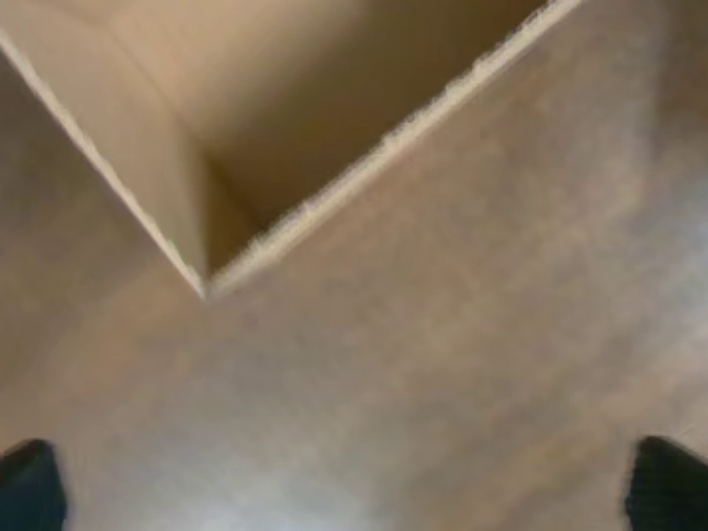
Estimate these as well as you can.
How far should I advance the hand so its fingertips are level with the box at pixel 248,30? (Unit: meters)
0.222 meters.
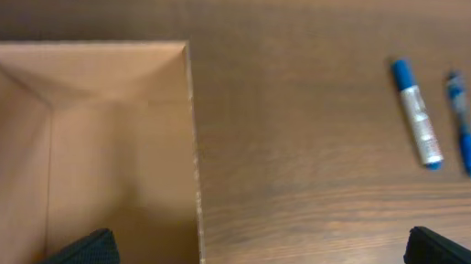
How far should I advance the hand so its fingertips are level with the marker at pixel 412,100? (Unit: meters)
0.269 meters.
